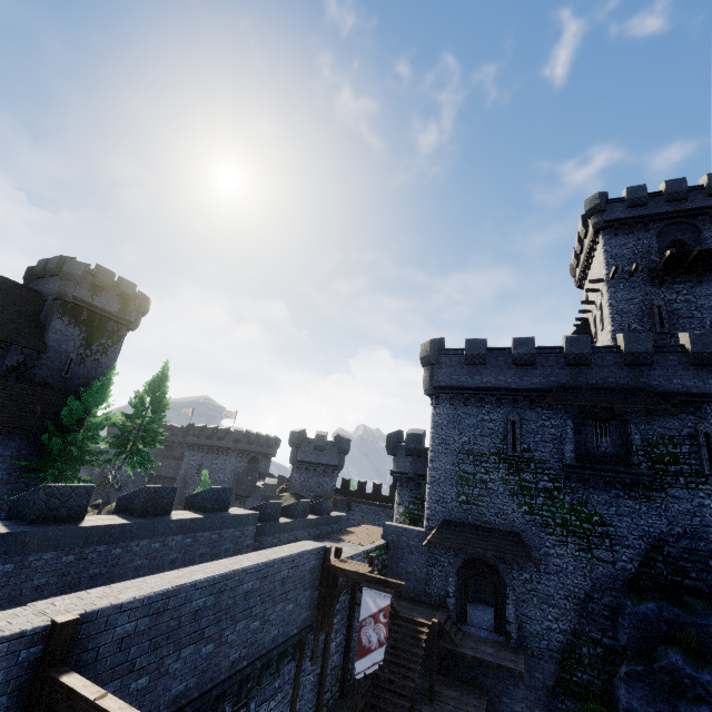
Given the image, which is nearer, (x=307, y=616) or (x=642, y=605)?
(x=307, y=616)

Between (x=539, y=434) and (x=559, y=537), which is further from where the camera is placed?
(x=539, y=434)

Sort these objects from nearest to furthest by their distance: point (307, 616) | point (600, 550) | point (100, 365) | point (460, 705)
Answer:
1. point (307, 616)
2. point (460, 705)
3. point (600, 550)
4. point (100, 365)

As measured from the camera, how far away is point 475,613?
2300cm

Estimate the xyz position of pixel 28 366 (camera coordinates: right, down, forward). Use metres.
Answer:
(-26.10, 0.84, 28.36)

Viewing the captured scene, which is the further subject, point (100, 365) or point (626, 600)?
point (100, 365)

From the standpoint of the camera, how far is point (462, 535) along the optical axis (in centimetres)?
2133

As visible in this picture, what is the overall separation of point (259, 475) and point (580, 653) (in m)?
48.6

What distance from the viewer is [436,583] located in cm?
2141

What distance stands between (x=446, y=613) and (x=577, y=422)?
44.2ft

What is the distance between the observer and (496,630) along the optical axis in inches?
797

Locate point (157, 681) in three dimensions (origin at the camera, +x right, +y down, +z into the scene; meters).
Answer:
(-4.30, 7.05, 7.71)

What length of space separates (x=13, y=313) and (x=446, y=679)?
39.5 metres

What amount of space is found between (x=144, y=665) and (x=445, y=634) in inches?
675

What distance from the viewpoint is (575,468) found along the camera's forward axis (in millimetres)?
20234

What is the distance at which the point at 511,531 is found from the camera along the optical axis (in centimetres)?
2081

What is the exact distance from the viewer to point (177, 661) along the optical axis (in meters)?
8.17

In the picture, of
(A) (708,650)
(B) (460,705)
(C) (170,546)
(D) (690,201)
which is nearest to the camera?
(C) (170,546)

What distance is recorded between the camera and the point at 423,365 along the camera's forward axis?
2620 cm

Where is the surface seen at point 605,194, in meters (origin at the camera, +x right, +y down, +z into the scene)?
(21.35, -13.84, 30.44)

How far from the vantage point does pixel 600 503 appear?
19641 mm

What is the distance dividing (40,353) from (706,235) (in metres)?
52.5

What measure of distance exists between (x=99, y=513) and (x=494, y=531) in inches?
1165
